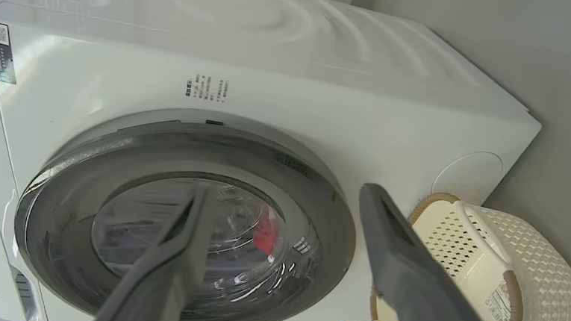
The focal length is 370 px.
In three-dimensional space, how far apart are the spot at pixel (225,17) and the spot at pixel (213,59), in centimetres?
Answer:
13.5
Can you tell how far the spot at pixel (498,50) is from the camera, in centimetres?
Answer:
62.6
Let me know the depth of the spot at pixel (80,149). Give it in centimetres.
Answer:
40.0
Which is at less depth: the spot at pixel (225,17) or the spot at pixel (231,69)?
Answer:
spot at pixel (231,69)
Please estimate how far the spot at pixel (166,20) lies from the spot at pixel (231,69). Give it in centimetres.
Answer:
12.1
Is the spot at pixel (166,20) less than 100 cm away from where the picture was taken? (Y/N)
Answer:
Y.
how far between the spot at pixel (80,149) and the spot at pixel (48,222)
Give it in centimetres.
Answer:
13.5
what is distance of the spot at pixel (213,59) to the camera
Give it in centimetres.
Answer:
39.4
